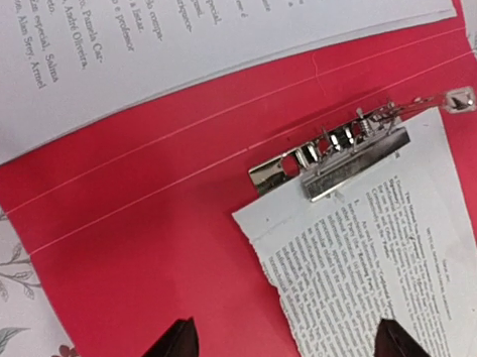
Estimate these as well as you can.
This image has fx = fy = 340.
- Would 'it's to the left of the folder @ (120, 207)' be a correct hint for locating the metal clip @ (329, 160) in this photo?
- No
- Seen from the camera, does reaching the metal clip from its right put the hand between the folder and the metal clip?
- No
